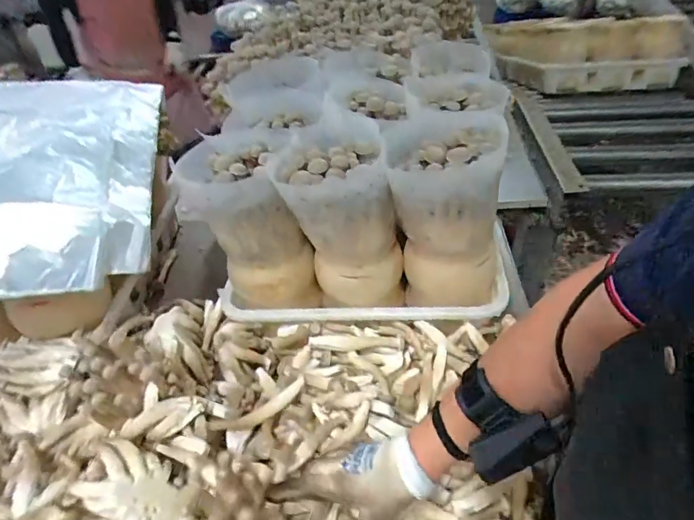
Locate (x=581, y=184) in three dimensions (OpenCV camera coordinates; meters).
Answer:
(0.545, -0.175, 1.061)

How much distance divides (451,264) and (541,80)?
1267 millimetres

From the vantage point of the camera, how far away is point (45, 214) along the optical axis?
0.558m

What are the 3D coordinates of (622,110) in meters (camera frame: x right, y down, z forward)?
(0.813, -0.441, 1.348)

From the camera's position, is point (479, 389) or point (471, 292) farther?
point (471, 292)

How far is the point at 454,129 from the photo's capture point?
624 mm

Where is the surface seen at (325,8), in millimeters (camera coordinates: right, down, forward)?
(-52, -608, 1105)

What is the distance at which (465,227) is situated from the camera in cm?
58.6

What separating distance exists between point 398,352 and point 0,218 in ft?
1.721

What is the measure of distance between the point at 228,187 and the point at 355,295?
0.245 m

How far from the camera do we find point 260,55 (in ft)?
2.955

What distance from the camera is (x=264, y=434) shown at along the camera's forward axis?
22.52 inches

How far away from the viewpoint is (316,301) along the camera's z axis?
2.356ft

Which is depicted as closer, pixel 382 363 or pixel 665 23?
pixel 382 363

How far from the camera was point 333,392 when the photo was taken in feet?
1.979

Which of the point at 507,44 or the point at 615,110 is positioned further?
the point at 507,44

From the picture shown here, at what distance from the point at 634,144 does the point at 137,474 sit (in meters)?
1.347

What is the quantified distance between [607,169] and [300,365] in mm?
917

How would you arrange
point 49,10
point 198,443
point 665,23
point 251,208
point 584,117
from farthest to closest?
point 49,10, point 665,23, point 584,117, point 251,208, point 198,443

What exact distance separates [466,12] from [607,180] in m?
0.625

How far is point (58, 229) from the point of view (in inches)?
22.18

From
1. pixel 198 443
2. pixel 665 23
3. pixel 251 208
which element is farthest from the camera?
pixel 665 23

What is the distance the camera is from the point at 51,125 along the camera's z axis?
66.9 centimetres
